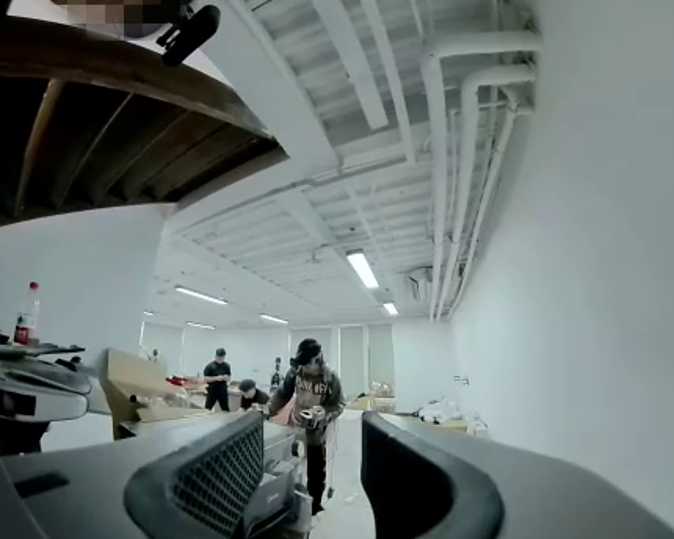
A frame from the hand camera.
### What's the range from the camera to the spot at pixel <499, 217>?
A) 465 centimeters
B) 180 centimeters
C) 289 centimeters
B)

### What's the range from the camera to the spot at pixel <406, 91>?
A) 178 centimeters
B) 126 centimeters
B)

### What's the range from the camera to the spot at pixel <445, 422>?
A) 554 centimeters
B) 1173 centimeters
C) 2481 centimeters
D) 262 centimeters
D)

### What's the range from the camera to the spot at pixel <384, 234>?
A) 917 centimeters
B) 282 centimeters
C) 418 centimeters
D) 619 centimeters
B)

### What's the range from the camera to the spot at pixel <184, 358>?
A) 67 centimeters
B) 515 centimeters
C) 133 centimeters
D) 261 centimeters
B)

